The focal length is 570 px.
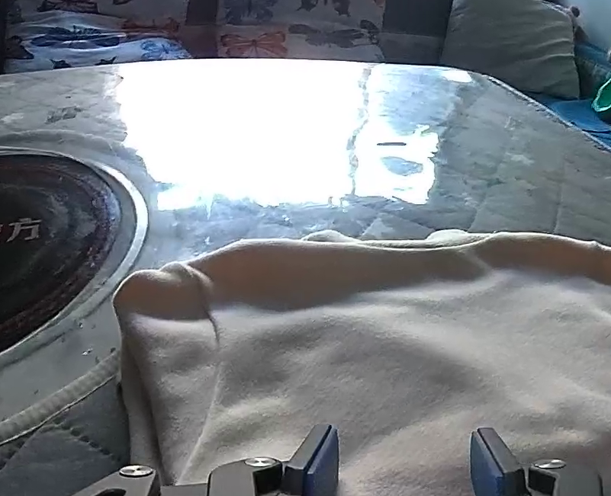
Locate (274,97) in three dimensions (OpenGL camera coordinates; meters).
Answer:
(-0.033, 0.143, -0.528)

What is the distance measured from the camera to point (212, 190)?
14.08 inches

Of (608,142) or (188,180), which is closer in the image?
(188,180)

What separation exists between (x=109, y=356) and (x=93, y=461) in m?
0.054

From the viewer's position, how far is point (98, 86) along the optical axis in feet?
1.713

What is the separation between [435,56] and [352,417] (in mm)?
2168

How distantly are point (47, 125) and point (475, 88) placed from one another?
494 mm

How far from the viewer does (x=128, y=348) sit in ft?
0.684

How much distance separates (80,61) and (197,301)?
4.990 feet

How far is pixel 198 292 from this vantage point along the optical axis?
0.225m

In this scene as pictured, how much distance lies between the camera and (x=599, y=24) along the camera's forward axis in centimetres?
224.1

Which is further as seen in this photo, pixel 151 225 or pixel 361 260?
pixel 151 225

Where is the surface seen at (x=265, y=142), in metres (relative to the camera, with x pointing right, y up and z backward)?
(-0.032, 0.081, -0.432)

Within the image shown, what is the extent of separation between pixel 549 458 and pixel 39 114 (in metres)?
0.465

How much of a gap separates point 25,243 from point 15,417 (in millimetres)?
130

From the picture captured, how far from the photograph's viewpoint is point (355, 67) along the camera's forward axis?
0.663 m

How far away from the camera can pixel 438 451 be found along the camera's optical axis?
167 millimetres

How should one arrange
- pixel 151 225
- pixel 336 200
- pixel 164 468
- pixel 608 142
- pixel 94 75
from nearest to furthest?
pixel 164 468 < pixel 151 225 < pixel 336 200 < pixel 94 75 < pixel 608 142

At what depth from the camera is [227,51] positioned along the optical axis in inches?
71.19

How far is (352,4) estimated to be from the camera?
1.896m

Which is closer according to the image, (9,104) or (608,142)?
(9,104)

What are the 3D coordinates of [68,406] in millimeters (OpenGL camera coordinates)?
(-93, -58, -199)

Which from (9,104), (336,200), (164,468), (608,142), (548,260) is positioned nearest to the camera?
(164,468)
